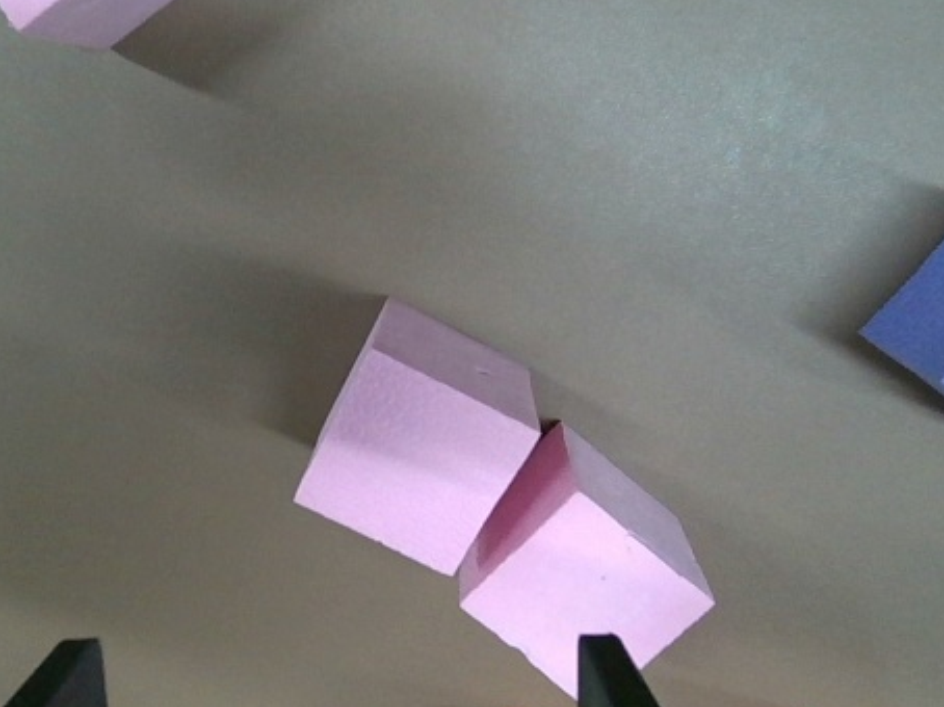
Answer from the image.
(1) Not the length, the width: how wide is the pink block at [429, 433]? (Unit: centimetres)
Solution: Around 5.9 centimetres, I'd say.
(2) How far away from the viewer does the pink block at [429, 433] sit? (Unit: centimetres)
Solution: Estimated at 25.0 centimetres.
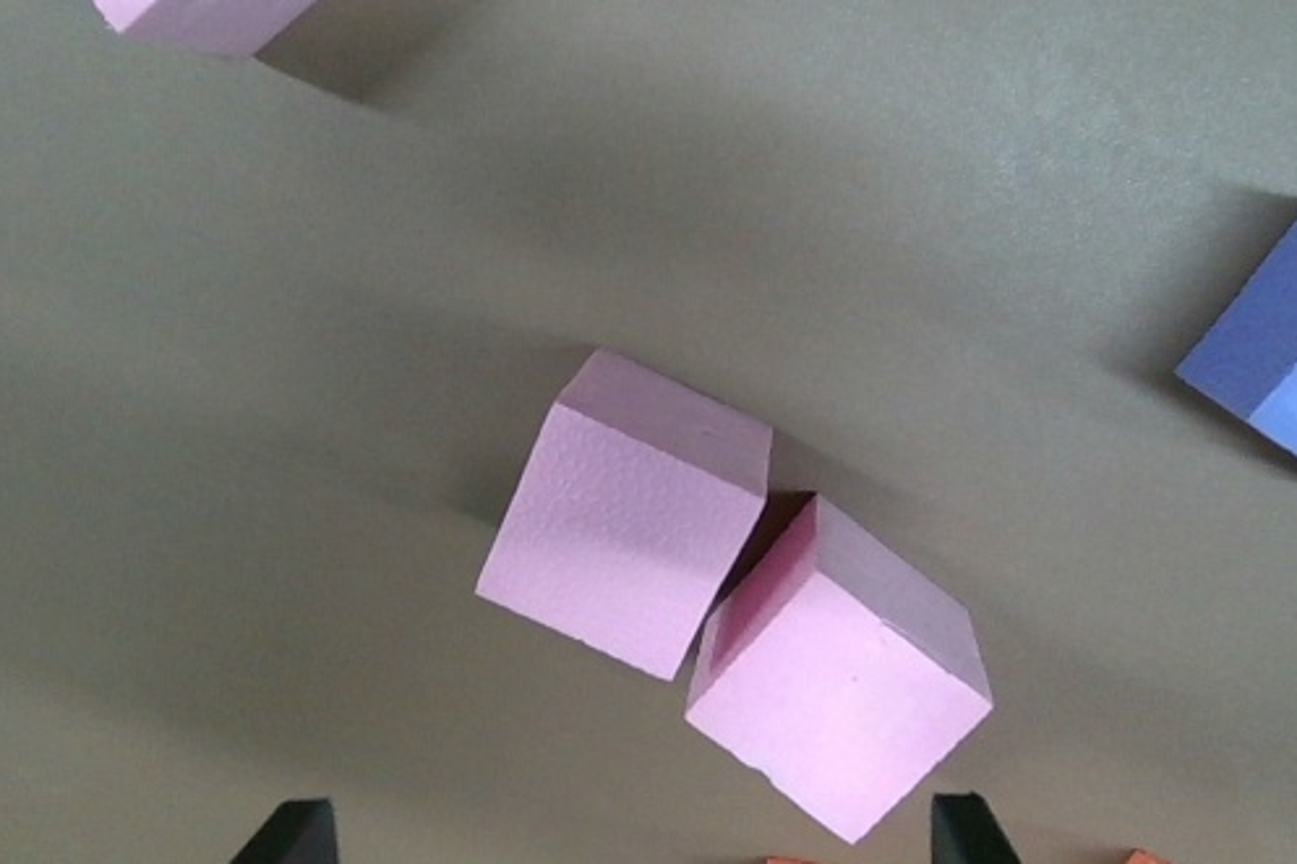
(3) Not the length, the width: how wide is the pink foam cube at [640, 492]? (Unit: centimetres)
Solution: Around 5.8 centimetres, I'd say.
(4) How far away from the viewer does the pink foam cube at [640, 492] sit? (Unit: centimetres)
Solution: Estimated at 25.7 centimetres.
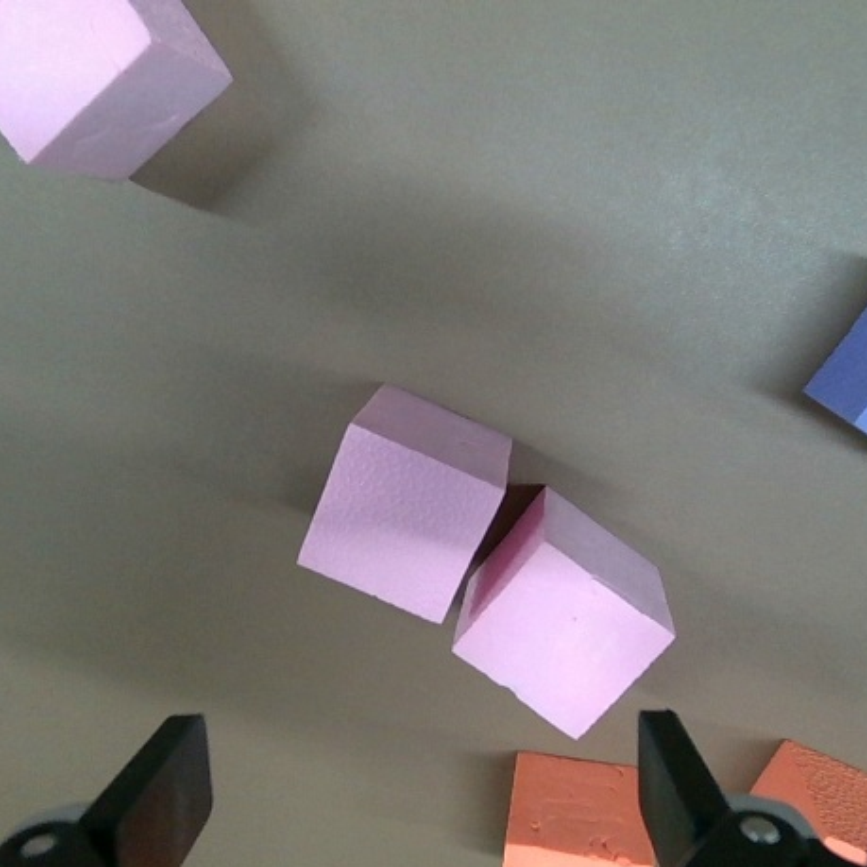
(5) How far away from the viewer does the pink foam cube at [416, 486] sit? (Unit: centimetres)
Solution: Estimated at 25.6 centimetres.
